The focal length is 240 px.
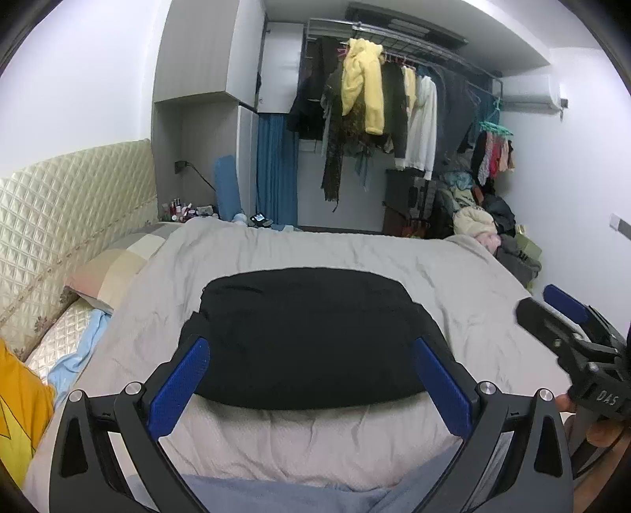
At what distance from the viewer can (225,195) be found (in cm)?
133.0

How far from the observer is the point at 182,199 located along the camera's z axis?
158.8 centimetres

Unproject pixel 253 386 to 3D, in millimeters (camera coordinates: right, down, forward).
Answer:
(-87, 186, 333)

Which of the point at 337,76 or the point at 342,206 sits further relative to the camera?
the point at 342,206

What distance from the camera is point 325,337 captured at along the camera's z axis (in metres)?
0.393

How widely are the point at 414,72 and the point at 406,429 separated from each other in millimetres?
1909

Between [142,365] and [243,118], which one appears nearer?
[142,365]

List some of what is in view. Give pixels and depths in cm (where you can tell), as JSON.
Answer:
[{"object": "yellow cloth", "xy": [20, 410]}, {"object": "black garment", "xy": [312, 336], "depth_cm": 39.2}, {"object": "grey bed cover", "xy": [355, 256], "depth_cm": 100.2}, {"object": "quilted headboard", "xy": [59, 213]}]

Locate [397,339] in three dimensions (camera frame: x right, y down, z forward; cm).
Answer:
(16.1, 13.6, 41.6)

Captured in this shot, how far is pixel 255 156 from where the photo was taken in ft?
6.824

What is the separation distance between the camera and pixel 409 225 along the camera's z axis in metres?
2.114

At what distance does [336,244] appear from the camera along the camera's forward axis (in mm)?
1109

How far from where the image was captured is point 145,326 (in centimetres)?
50.0

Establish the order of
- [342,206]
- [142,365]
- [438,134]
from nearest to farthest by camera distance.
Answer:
1. [142,365]
2. [438,134]
3. [342,206]

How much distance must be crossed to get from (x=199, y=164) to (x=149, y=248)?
38.42 inches

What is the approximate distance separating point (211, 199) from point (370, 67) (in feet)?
4.640

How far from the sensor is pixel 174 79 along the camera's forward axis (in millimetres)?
905

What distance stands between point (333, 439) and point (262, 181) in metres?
2.330
